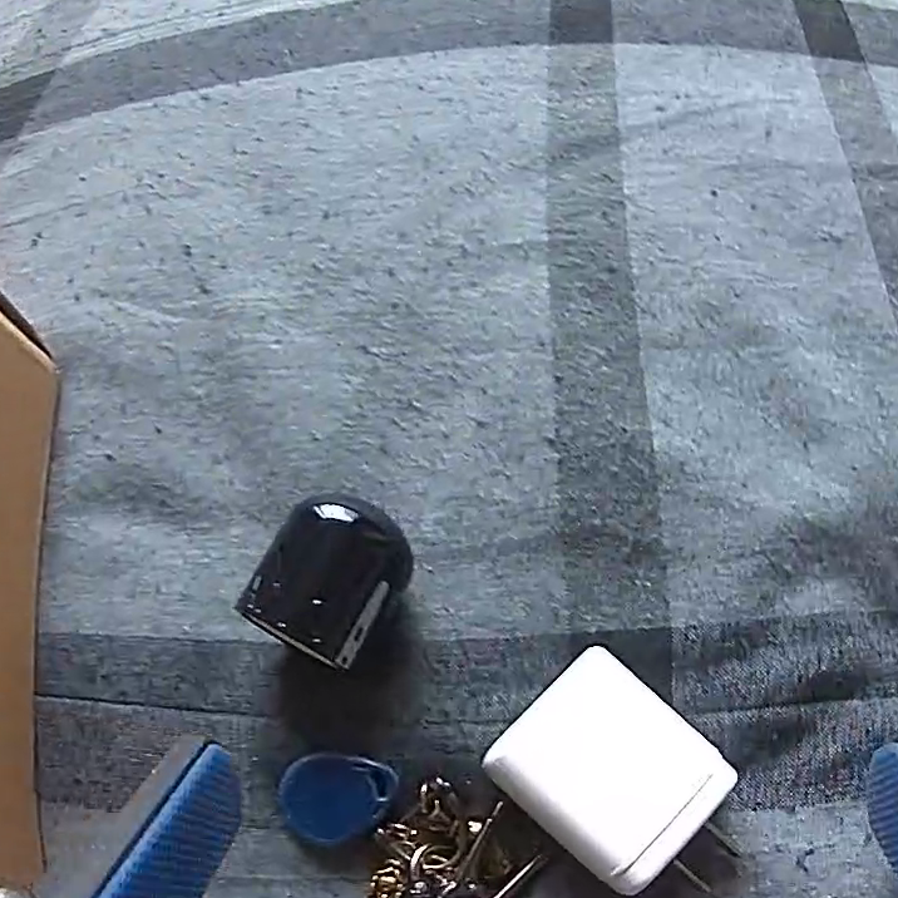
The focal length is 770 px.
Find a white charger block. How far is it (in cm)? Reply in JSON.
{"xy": [597, 760], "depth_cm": 17.5}
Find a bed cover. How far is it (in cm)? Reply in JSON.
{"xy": [618, 154], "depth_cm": 26.2}
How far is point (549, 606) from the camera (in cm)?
20.8
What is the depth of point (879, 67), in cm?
28.5
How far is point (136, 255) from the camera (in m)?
0.250
